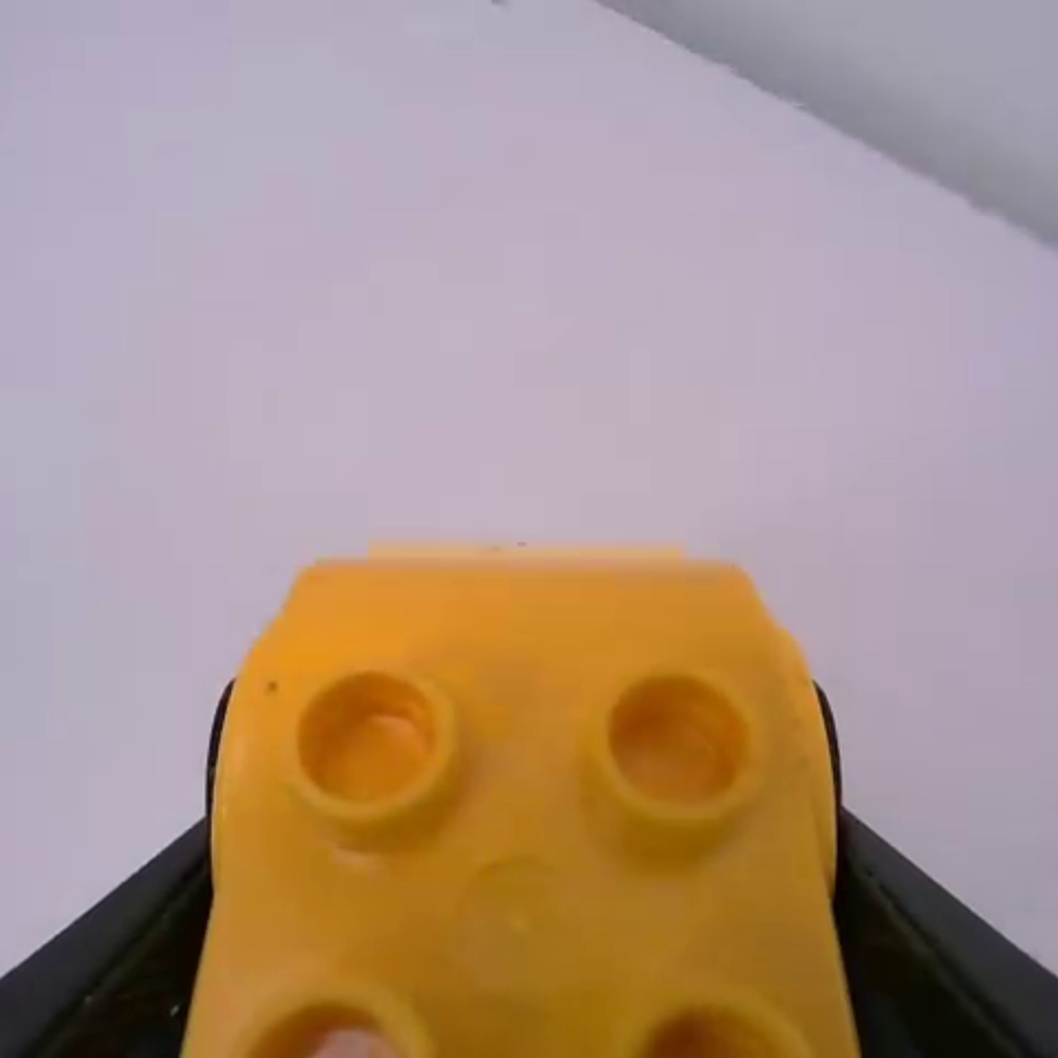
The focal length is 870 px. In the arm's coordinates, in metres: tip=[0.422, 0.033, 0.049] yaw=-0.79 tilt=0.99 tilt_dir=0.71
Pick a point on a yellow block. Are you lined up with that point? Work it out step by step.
Yellow block: at (525, 821)
Where the gripper would land, going straight down: (518, 856)
Error right in the picture ≈ -0.004 m
Error up in the picture ≈ -0.005 m (measured in the arm's xy plane; from this camera angle, the point appears above the landing spot)
Picture right, in the arm's axes = (cos(yaw), sin(yaw)) = (cos(-0.79), sin(-0.79)) = (0.704, -0.710)
Picture up, in the arm's axes = (-sin(yaw), cos(yaw)) = (0.710, 0.704)
Move = error right × picture right + error up × picture up = -0.004 × (0.704, -0.710) + (-0.005) × (0.710, 0.704) = (-0.006, -0.001) m
Target = tip + move = (0.422, 0.033) + (-0.006, -0.001) = (0.416, 0.032) m
Distance to move = √((-0.006)² + (-0.001)²) = 0.006 m
Lined up (within 0.02 m)? 0.006 < 0.02, so yes
